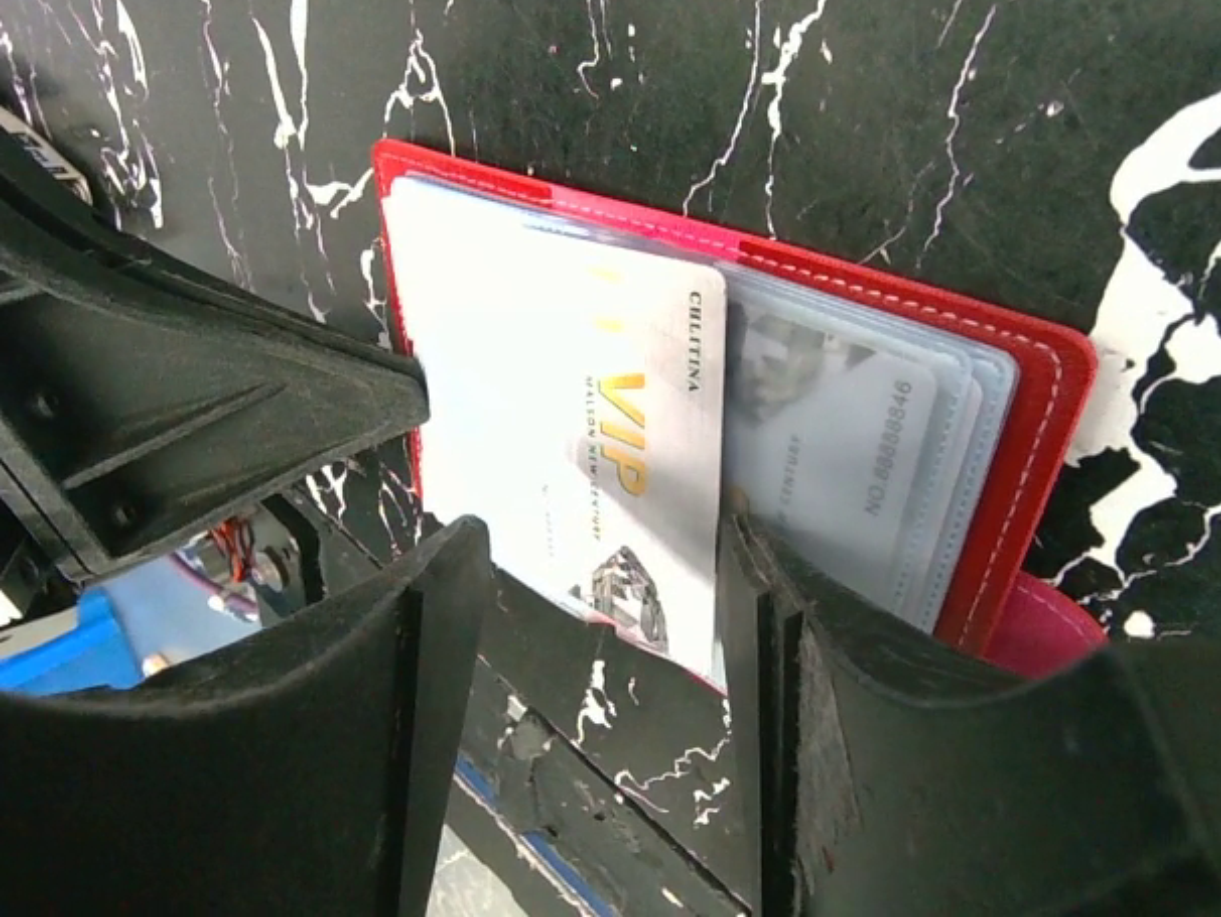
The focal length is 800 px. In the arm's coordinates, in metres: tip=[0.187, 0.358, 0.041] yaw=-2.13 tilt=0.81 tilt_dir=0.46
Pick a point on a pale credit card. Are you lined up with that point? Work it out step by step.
Pale credit card: pixel (571, 353)
Spot straight below the gripper: (655, 497)
Offset right in the image ≈ -0.023 m
Offset up in the image ≈ 0.025 m
Image right, in the arm's axes = (cos(yaw), sin(yaw)) = (cos(-2.13), sin(-2.13)) = (-0.531, -0.848)
Image up, in the arm's axes = (-sin(yaw), cos(yaw)) = (0.848, -0.531)
Move = offset right × image right + offset up × image up = -0.023 × (-0.531, -0.848) + 0.025 × (0.848, -0.531) = (0.033, 0.006) m
New position = tip + move = (0.187, 0.358) + (0.033, 0.006) = (0.220, 0.364) m
Distance to move = √(0.033² + 0.006²) = 0.034 m
Lined up (within 0.02 m)? 0.034 ≥ 0.02, so no
